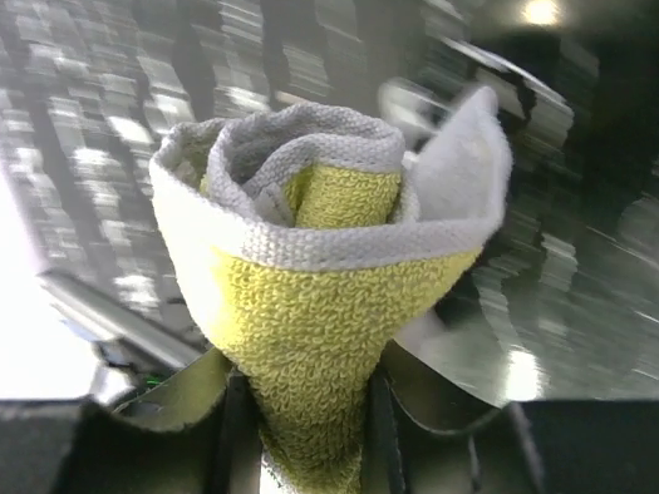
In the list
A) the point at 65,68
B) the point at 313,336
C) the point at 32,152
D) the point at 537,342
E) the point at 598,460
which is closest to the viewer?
the point at 598,460

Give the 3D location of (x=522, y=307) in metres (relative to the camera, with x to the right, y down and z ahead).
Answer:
(0.074, 0.023, 0.190)

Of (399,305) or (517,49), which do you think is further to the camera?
(517,49)

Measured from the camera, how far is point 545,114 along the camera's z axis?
0.16m

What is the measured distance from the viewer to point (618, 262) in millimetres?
160

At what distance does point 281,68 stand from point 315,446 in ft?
0.56

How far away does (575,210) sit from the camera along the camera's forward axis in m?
0.16

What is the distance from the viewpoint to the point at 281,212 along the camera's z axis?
0.10 meters

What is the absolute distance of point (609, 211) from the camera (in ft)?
0.51

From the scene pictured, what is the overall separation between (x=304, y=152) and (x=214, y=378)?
4.8 centimetres

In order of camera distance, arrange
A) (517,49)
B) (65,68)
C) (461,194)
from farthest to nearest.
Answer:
(65,68) → (517,49) → (461,194)

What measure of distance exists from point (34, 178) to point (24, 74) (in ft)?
0.43

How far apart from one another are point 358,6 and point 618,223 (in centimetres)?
11.7

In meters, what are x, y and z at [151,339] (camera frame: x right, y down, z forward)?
(-0.172, 0.089, 0.467)

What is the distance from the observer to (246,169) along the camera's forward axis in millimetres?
103

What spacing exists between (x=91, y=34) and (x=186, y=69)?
102mm

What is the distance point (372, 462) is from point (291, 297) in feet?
0.10

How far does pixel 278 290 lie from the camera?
81 millimetres

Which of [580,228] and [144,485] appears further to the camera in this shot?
[580,228]

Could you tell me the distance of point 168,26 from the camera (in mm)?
258

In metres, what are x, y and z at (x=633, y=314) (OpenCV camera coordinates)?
(0.101, 0.022, 0.164)

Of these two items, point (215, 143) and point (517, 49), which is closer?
point (215, 143)

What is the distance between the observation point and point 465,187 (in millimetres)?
117
